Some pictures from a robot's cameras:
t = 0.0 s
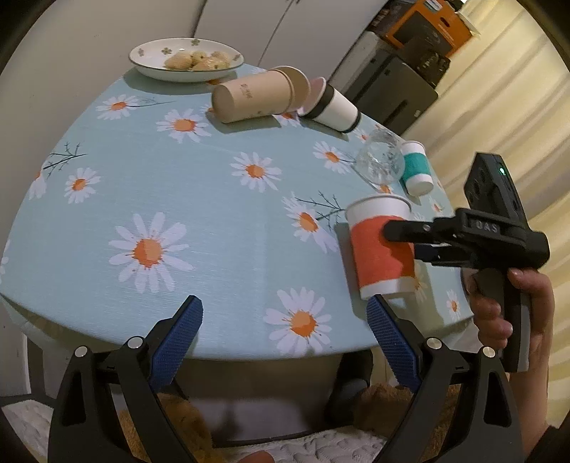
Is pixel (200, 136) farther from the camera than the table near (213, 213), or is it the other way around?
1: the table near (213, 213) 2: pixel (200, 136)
2
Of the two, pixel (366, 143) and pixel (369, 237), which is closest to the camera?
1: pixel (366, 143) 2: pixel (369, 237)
2
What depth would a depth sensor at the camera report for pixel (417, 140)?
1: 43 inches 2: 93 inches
1
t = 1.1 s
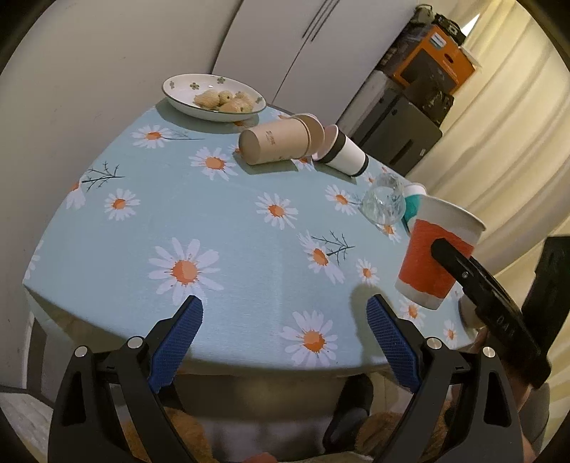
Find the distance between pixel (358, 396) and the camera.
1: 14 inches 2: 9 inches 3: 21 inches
3
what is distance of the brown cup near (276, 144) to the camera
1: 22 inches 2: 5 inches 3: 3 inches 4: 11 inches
4
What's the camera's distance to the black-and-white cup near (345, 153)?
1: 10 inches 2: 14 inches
2
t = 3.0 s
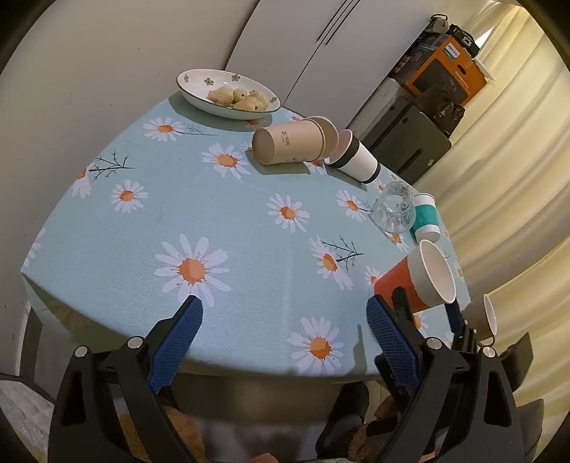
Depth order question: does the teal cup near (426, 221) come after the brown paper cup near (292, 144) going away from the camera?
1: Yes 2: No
1
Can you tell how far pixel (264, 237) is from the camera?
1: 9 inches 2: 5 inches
1
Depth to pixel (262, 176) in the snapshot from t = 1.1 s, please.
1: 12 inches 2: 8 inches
1
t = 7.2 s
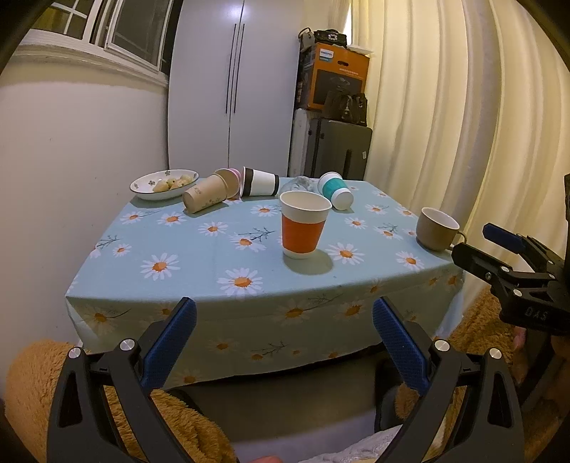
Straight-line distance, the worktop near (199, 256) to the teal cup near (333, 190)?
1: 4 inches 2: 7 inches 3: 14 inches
3
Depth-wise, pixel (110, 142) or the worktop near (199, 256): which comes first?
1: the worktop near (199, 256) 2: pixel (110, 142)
1
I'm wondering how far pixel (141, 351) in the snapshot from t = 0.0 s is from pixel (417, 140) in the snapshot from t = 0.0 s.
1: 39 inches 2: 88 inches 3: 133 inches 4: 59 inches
4
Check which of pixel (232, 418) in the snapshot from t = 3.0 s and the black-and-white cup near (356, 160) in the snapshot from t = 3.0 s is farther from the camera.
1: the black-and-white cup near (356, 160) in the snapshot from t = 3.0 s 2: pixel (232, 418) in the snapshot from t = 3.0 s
2
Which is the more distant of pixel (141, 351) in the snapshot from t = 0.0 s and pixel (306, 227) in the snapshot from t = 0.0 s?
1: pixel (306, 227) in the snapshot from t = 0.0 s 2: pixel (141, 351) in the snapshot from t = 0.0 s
1
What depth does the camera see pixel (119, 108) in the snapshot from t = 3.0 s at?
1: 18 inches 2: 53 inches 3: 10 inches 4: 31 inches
1
